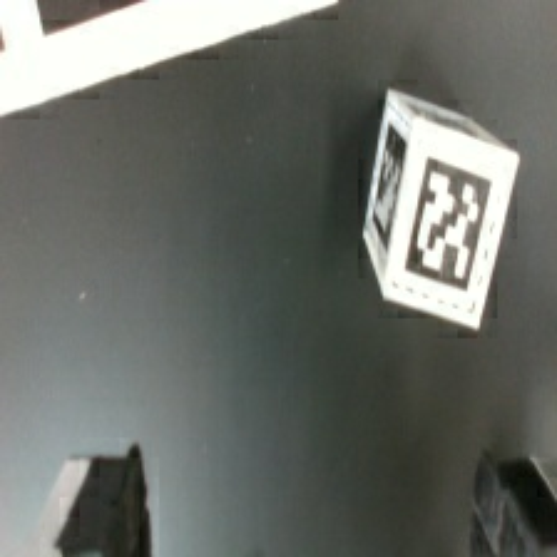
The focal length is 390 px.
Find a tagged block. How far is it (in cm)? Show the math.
Location: (438, 195)
Endpoints: (371, 194), (501, 225)
Apparent span = √((501 − 371)² + (225 − 194)²) = 134 px
Actual span ≈ 4.1 cm
Distance = focal length × actual span ÷ apparent span = 390 × 4.1 ÷ 134 = 11.9 cm
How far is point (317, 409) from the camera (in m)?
0.163
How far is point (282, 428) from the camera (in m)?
0.165
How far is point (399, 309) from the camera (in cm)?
15.4
